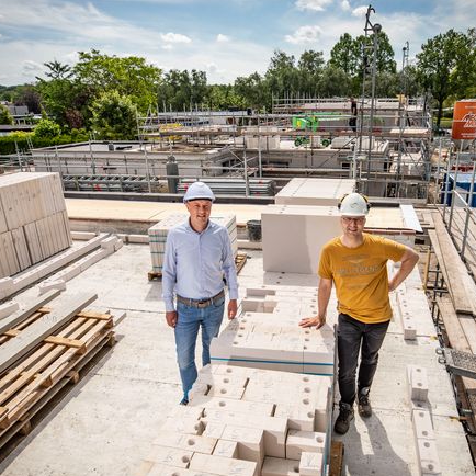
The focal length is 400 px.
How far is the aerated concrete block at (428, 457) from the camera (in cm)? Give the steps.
Edge pixels: (424, 438), (430, 473)
Physical size: about 33.0 cm
Apparent size = sqrt((430 - 424)^2 + (473 - 438)^2) = 36 px
Depth = focal length * physical size / apparent size = 400 * 33.0 / 36 = 366.7 cm
